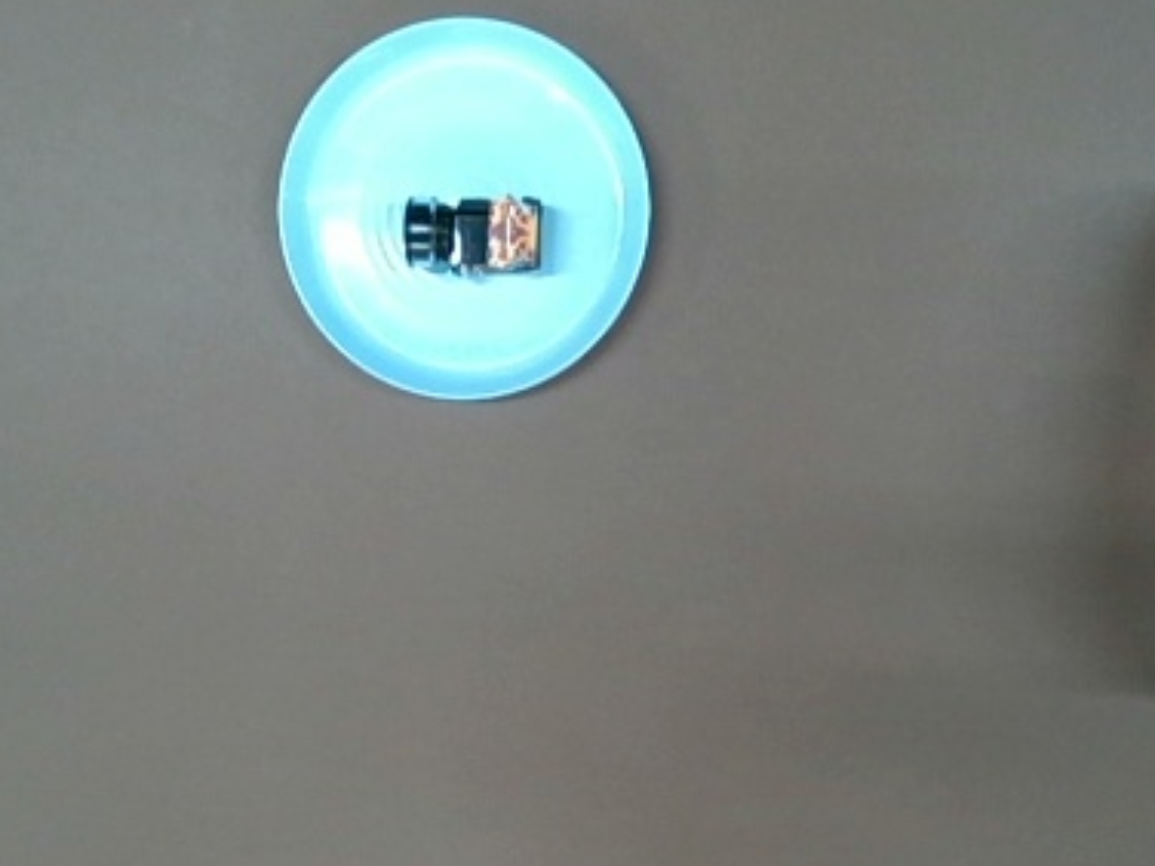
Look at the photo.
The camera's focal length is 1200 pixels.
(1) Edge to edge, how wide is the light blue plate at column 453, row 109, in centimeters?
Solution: For the light blue plate at column 453, row 109, the width is 18.4 cm.
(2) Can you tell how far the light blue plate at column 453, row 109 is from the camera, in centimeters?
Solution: The light blue plate at column 453, row 109 sits 59.2 cm from the camera.
